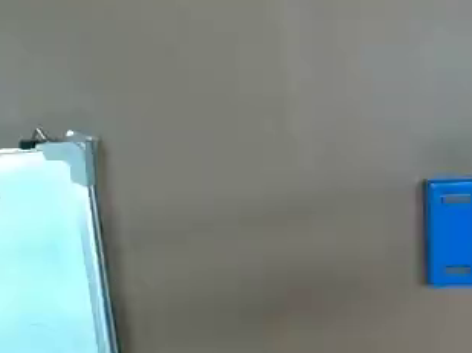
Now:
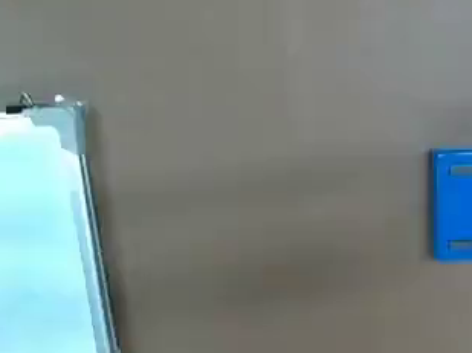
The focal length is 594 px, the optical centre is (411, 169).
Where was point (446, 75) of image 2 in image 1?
[438, 108]
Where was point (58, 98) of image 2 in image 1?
[70, 133]
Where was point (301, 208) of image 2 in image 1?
[300, 236]
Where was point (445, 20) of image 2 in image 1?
[436, 56]
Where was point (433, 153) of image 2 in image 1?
[426, 183]
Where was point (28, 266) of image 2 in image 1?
[36, 295]
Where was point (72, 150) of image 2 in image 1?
[82, 182]
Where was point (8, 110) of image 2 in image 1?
[21, 145]
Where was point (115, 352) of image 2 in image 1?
out of view
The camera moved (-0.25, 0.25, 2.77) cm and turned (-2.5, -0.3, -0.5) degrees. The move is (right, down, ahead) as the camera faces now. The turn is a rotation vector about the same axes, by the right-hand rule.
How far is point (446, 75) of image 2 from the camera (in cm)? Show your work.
Same point in image 1: (438, 108)
Lens distortion: small
Corrected for the turn = (438, 108) rotated by (2.5, 0.3, 0.5) degrees = (442, 82)
Disparity in y = 82 - 75 = 7 px, too small to triangulate
Depth by eye ≈ 58.0 cm
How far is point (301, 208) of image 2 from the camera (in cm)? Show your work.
Same point in image 1: (300, 236)
Lens distortion: small
Corrected for the turn = (300, 236) rotated by (2.5, 0.3, 0.5) degrees = (303, 209)
Disparity in x = 303 - 301 = 2 px, too small to triangulate
Depth by eye ≈ 59.1 cm
